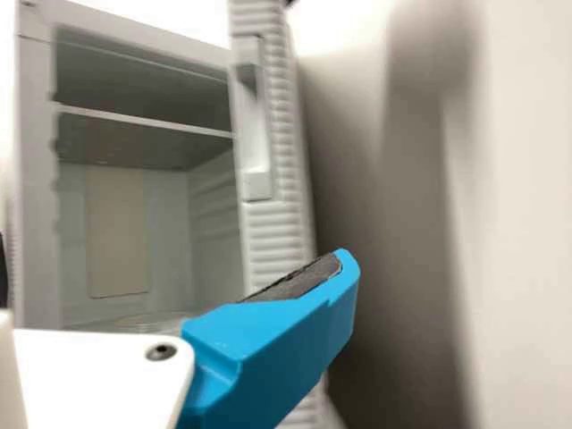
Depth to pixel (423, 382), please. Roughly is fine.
That's 0.31 m.
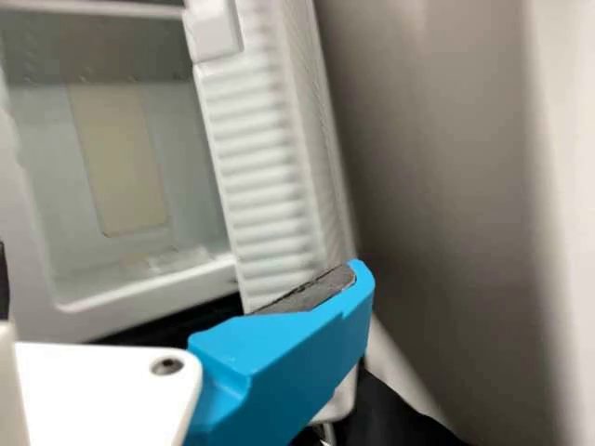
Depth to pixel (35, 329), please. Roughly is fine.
That's 0.36 m.
